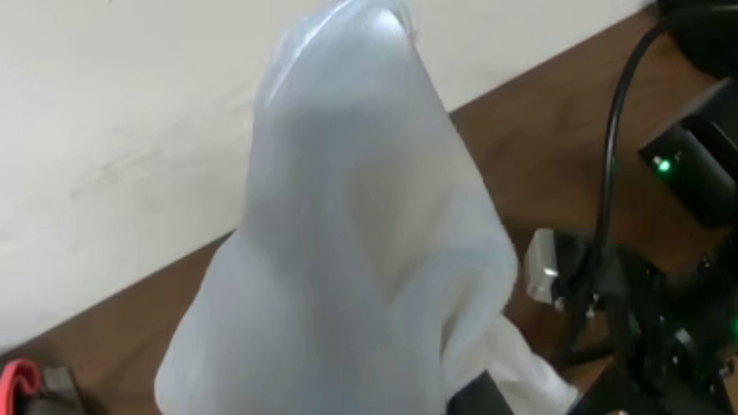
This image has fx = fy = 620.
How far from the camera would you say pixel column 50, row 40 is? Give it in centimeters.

45.4

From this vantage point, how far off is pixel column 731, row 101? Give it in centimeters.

28.8

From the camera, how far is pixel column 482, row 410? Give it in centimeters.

7.4

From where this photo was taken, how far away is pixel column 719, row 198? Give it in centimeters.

29.9

